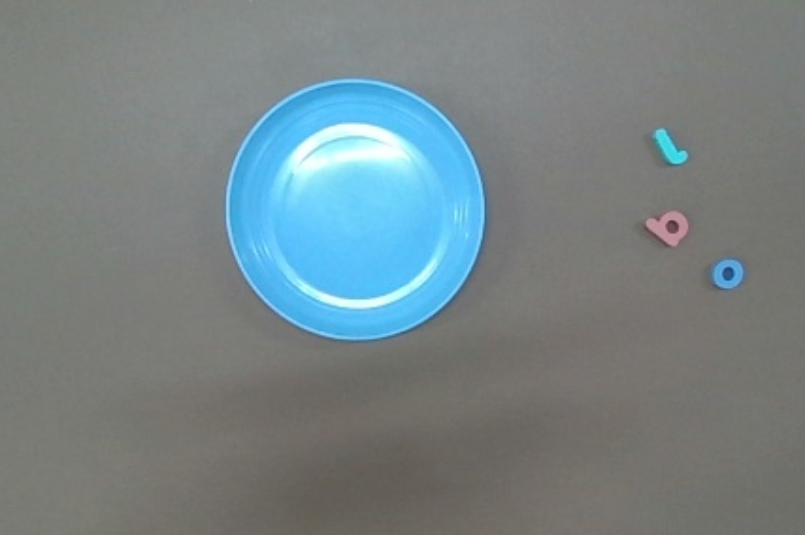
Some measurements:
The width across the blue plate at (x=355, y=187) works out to 0.197 metres.
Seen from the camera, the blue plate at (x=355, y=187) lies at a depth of 0.574 metres.
